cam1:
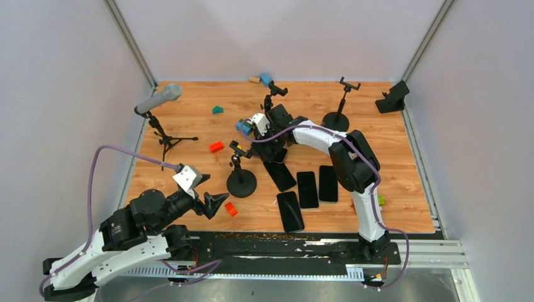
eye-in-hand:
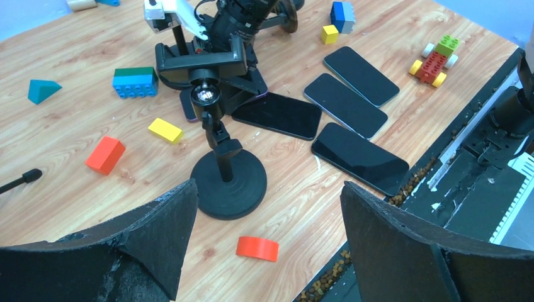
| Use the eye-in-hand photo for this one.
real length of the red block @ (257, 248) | 6 cm |
